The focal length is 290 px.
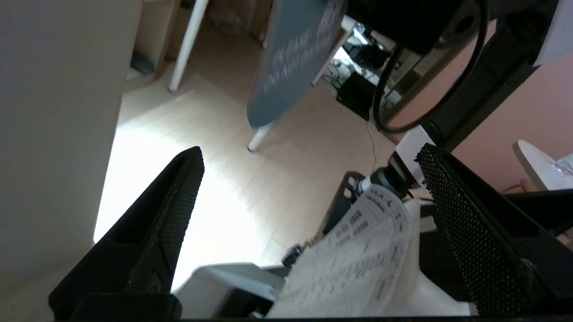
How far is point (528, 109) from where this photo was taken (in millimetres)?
1836

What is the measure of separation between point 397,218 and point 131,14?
41.6 centimetres

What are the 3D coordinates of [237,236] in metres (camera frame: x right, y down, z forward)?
(-0.190, 0.268, 1.108)

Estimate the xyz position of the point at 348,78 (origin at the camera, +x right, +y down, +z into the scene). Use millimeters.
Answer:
(500, -732, 2409)

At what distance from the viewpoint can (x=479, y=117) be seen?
1.656 feet

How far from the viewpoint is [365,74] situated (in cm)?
279.9

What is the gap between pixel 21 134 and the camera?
1.297 ft

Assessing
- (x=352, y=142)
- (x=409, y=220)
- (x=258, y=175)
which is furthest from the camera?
(x=352, y=142)

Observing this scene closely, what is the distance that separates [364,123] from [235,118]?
124.8 centimetres

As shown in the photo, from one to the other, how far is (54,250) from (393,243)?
74.7 centimetres

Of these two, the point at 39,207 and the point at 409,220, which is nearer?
the point at 409,220

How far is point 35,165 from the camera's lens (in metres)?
0.451

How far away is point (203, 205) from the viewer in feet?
3.627

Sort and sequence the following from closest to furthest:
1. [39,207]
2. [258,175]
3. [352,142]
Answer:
[39,207], [258,175], [352,142]

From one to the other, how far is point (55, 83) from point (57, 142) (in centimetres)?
11.6

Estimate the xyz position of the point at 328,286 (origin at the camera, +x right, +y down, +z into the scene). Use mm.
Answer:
(54, 160, 387)

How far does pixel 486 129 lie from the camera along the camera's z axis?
2009 mm

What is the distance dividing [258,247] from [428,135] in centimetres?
79.2

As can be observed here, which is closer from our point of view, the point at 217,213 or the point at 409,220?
the point at 409,220

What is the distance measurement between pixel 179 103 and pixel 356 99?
58.47 inches

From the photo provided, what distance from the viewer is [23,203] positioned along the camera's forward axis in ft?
1.620

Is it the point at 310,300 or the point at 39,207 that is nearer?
the point at 310,300

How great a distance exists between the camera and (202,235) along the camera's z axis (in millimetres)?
1031
